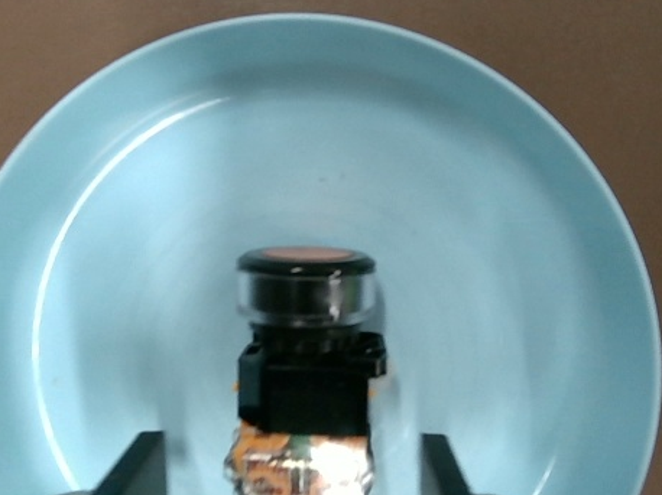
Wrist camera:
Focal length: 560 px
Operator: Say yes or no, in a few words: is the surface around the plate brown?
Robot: Yes, it is brown.
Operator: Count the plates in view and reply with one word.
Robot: One
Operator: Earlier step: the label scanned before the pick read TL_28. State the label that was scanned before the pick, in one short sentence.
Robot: The scanned label was TL_28.
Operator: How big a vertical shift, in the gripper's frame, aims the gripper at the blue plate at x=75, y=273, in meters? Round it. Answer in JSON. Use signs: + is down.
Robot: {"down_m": -0.06}
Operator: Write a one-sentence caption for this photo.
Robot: A black push-button-like part with an orange top sits on a light blue plate between dark gripper fingers.
